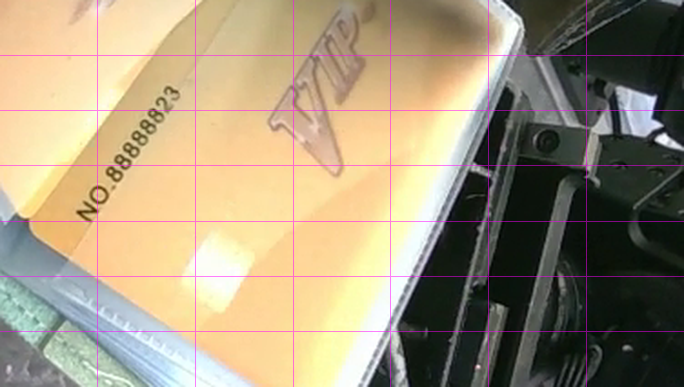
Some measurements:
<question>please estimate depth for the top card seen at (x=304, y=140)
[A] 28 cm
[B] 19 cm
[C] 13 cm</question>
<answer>C</answer>
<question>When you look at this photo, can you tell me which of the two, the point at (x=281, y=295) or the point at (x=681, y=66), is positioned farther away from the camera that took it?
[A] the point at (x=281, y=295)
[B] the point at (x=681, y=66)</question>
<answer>B</answer>
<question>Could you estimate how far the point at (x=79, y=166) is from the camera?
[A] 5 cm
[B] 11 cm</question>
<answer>B</answer>
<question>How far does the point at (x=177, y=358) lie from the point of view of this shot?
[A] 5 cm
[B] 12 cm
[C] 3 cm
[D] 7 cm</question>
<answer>B</answer>
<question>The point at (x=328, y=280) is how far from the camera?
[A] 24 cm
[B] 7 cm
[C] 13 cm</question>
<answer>C</answer>
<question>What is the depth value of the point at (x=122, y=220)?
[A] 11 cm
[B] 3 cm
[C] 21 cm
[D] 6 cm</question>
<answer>A</answer>
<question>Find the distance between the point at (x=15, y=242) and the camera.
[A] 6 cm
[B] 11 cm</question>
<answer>B</answer>
